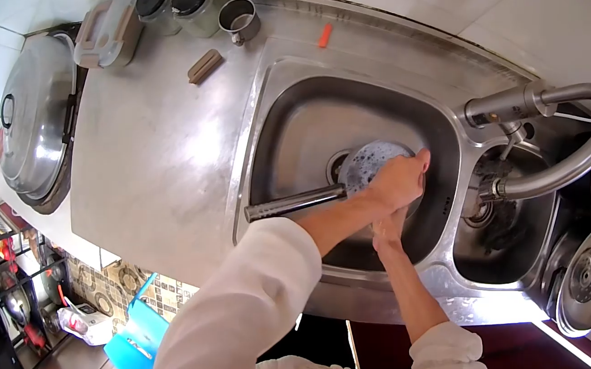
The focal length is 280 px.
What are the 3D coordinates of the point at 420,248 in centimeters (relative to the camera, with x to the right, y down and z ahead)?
(26.6, 14.3, 55.3)

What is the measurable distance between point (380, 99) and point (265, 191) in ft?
1.129

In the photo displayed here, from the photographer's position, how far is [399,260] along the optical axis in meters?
0.399

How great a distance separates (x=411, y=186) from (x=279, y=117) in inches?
13.29

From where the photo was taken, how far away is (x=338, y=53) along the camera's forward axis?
1.568 ft

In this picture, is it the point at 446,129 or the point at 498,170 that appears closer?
the point at 446,129

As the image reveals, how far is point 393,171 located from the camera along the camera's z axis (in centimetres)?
39.5

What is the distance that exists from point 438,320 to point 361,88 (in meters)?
0.522

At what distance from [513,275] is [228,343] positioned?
0.679 meters

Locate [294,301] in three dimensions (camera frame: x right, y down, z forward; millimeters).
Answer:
(-6, 115, 261)

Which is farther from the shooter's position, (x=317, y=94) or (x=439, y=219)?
(x=317, y=94)

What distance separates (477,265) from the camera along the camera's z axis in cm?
60.0

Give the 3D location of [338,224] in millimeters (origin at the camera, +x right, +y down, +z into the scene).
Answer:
(51, 48, 329)

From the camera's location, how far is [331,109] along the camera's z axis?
25.52 inches

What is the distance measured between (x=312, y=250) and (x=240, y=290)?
8.6 centimetres

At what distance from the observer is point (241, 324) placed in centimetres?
21.7

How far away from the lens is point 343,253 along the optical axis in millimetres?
1016

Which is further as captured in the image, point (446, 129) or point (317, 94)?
point (317, 94)

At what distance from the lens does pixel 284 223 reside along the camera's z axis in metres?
0.305

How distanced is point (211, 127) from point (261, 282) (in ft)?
1.147

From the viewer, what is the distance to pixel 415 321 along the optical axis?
34.7 cm
